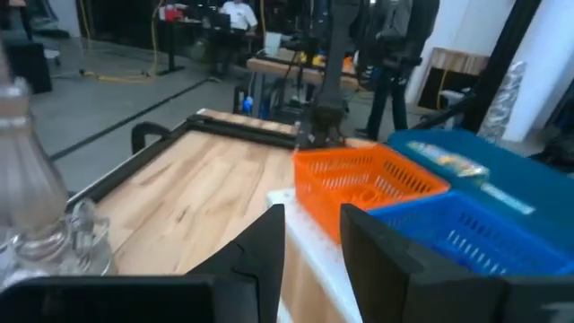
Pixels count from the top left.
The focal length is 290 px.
Prompt: Is the gap between the fingertips and the orange basket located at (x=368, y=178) smaller than 200 mm? (yes/no)
Response: No

